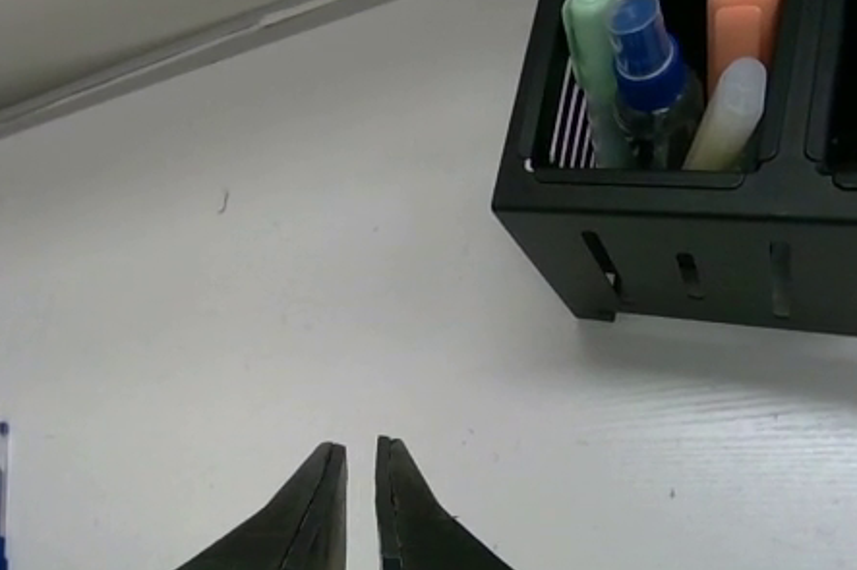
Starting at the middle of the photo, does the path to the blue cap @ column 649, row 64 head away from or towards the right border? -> Towards
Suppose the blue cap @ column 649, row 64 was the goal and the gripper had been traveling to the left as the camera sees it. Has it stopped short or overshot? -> Overshot
